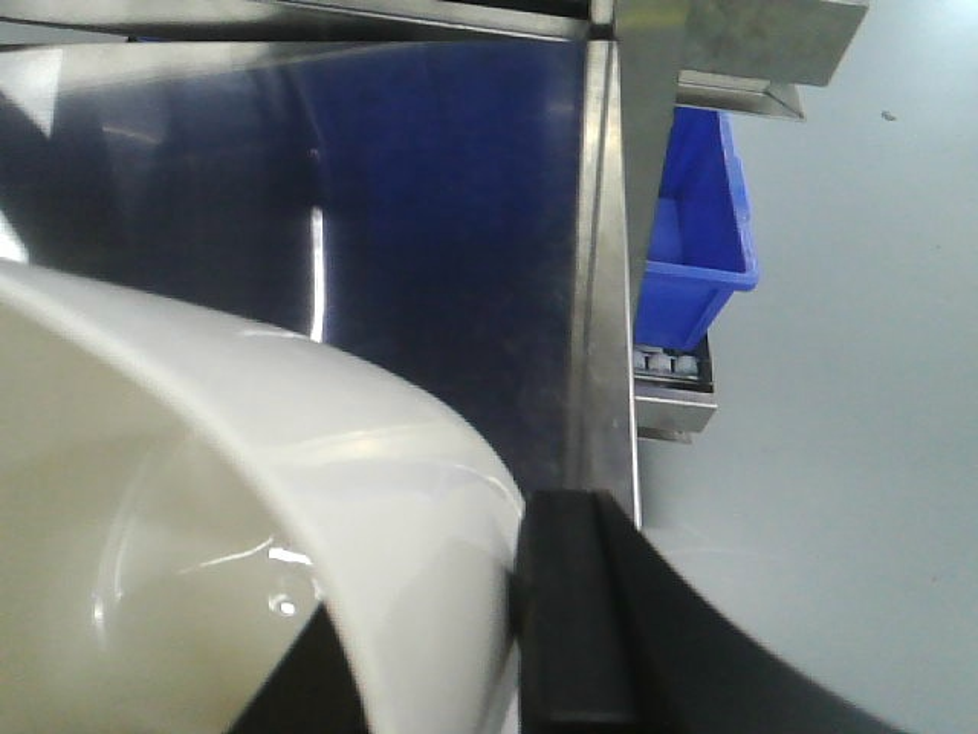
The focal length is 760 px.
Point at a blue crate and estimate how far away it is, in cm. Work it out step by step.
Pixel: (700, 253)
Opposite edges: (688, 349), (728, 126)
Apparent size = sqrt((728 - 688)^2 + (349 - 126)^2) = 227 px
Real size: about 28.9 cm
Distance = focal length * real size / apparent size = 760 * 28.9 / 227 = 96.8 cm
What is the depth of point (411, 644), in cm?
7.9
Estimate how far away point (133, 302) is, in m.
0.10
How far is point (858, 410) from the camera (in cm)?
107.7
